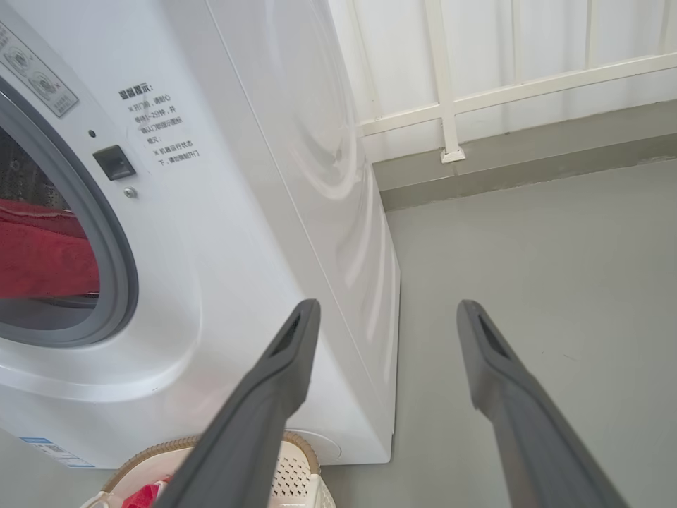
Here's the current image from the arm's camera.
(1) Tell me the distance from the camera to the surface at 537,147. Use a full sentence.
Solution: The surface at 537,147 sits 905 mm from the camera.
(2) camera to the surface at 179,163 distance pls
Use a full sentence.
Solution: The distance from the camera to the surface at 179,163 is 232 mm.
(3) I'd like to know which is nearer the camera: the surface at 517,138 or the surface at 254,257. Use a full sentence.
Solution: From the camera's viewpoint, the closer of the surface at 517,138 and the surface at 254,257 is the surface at 254,257.
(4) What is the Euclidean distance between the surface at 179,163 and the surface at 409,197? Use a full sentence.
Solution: In the real scene, the surface at 179,163 and the surface at 409,197 are separated by 834 mm, point to point.
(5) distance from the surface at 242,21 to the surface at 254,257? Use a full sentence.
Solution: Taking depth into account, the surface at 242,21 and the surface at 254,257 are 167 mm apart.
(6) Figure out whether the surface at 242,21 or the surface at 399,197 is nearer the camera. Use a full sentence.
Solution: Checking the surface at 399,197 against the surface at 242,21, the one with less depth is the surface at 242,21.
